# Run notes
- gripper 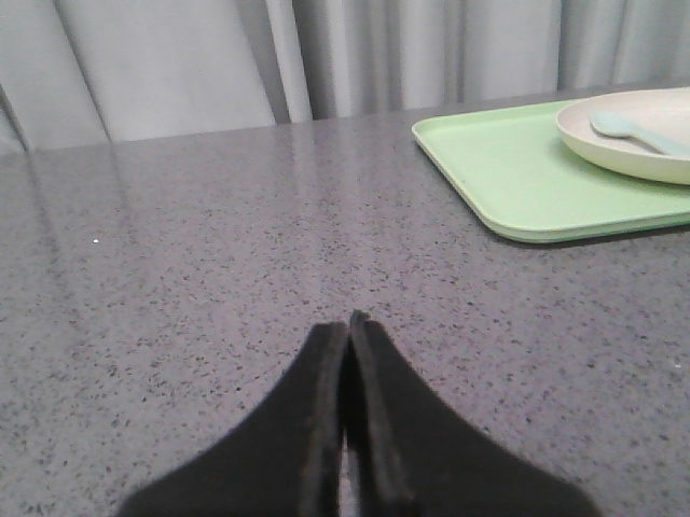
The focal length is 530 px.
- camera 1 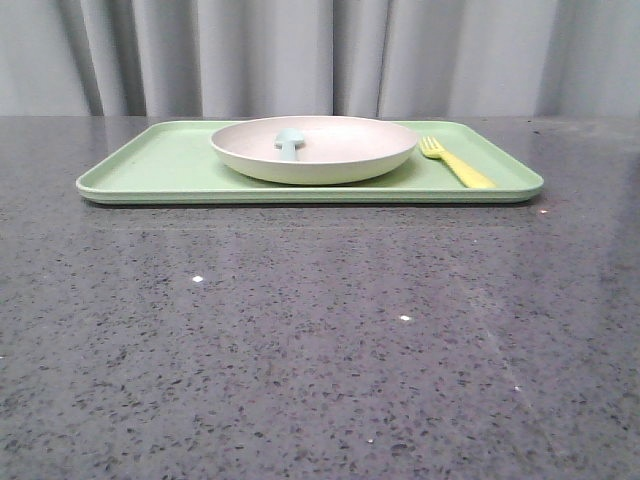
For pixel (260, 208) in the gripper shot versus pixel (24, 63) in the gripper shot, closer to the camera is pixel (260, 208) in the gripper shot.
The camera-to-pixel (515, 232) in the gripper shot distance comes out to 0.315 m.
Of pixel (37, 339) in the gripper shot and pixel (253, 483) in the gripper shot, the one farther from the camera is pixel (37, 339) in the gripper shot.
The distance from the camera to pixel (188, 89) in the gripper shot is 0.606 m.
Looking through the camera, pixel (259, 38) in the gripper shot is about 0.601 m away.
